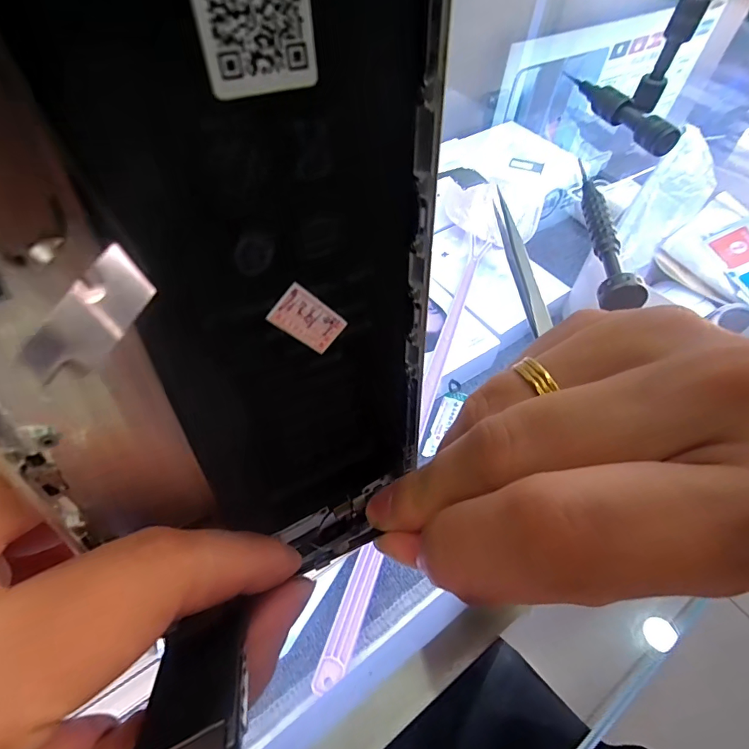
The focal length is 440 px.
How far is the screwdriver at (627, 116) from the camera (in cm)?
29.7
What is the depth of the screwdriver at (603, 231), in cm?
21.8
